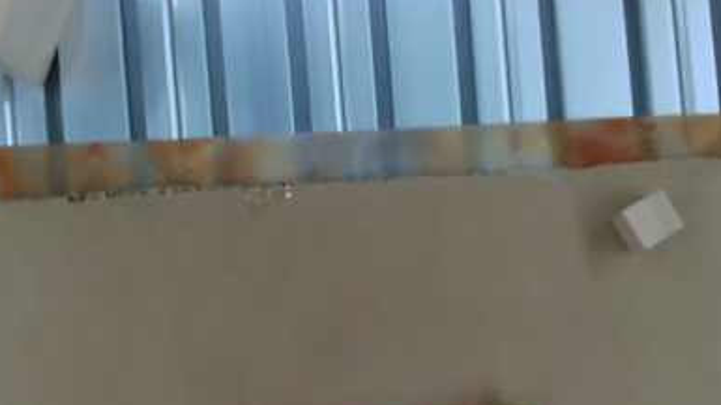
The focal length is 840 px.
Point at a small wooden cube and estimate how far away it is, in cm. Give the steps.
Pixel: (647, 222)
Opposite edges: (623, 237), (673, 207)
Span in the image = √((673 − 623)² + (237 − 207)²) = 58 px
Real span ≈ 2.4 cm
Depth = focal length × real span / span in the image = 840 × 2.4 / 58 = 34.8 cm
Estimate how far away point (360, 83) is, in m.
0.408
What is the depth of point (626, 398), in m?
0.389
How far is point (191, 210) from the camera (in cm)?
40.1
